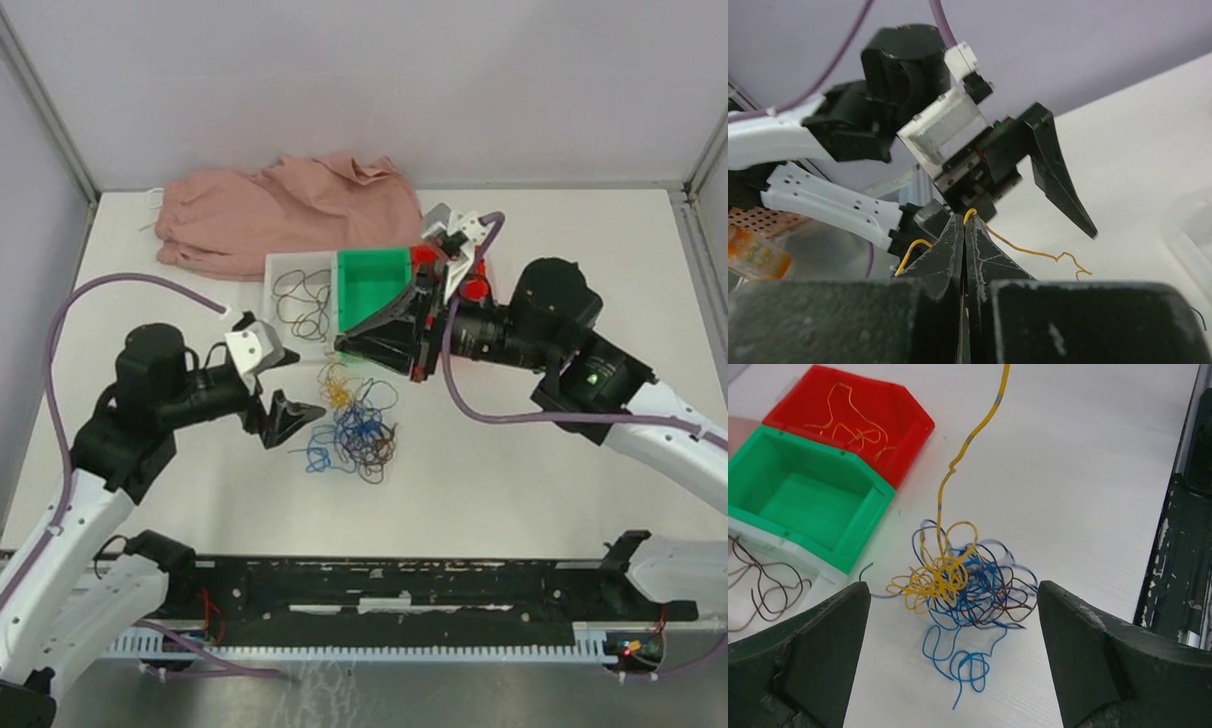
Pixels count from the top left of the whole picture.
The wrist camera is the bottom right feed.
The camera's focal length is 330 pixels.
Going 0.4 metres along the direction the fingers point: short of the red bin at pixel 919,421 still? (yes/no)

No

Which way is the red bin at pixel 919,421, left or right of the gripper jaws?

Left

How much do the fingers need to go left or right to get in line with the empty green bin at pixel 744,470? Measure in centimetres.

Left 25.3 centimetres

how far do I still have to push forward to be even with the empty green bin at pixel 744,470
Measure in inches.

9.5 inches

